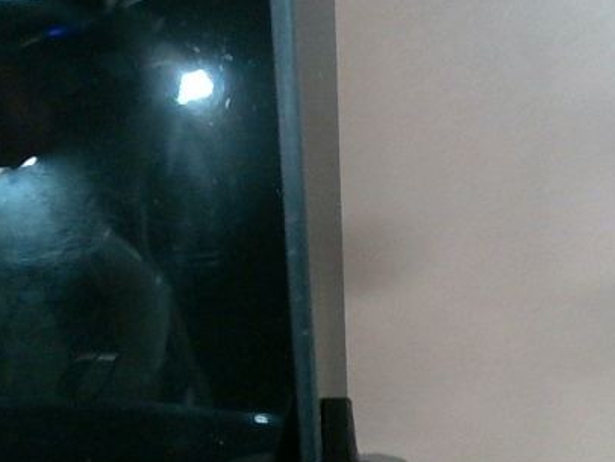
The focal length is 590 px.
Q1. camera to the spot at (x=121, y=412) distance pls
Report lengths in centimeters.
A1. Approximately 24 centimeters

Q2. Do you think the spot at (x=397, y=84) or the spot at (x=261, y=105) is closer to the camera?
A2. The spot at (x=261, y=105)

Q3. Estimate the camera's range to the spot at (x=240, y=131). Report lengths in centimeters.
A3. Approximately 21 centimeters

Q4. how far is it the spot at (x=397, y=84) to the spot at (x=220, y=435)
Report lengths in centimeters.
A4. Approximately 16 centimeters

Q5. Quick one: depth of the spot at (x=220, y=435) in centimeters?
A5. Approximately 23 centimeters

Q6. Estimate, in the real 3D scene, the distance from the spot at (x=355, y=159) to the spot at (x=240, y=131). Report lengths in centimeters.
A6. Approximately 6 centimeters

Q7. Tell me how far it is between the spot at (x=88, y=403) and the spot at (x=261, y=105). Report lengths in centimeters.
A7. Approximately 14 centimeters

